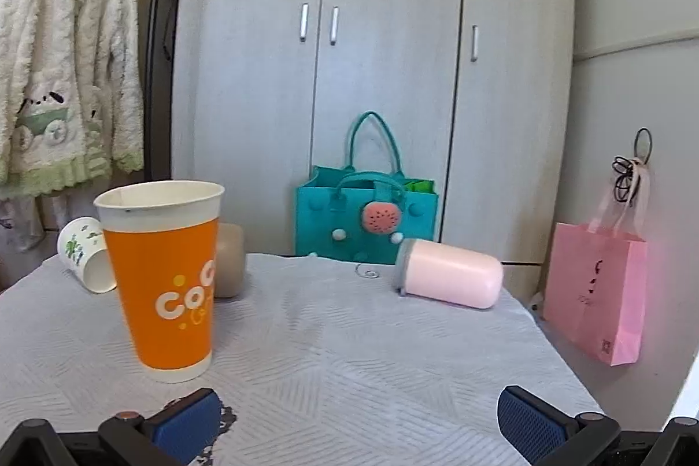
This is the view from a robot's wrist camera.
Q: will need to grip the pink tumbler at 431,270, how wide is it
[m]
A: I'd say 0.058 metres.
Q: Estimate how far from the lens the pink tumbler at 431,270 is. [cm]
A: That's 44.5 centimetres.
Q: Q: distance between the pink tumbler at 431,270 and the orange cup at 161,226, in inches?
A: My estimate is 11.3 inches.
